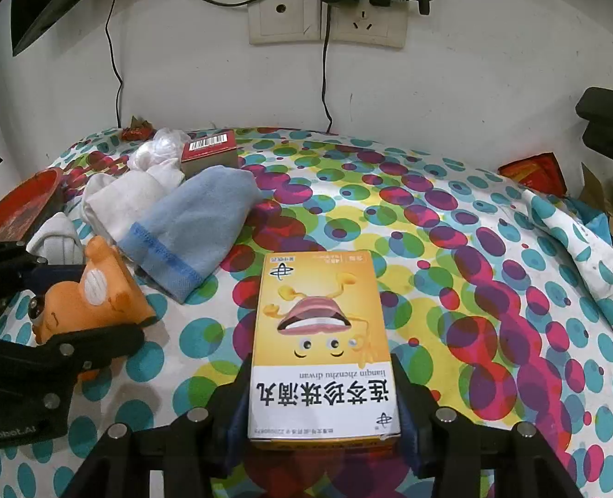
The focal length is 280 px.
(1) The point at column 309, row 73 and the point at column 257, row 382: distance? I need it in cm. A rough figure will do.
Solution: Just about 31 cm.
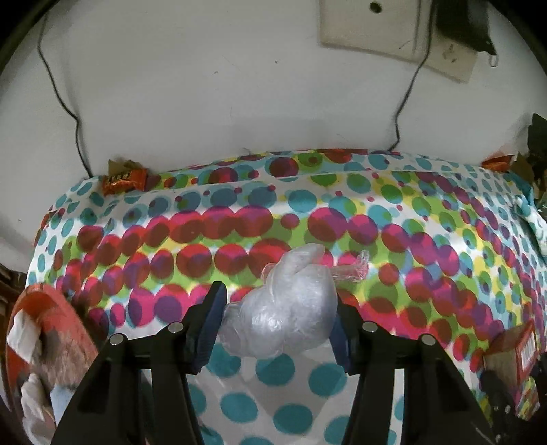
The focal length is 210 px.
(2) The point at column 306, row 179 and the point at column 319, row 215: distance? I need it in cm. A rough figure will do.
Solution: Just about 4 cm.
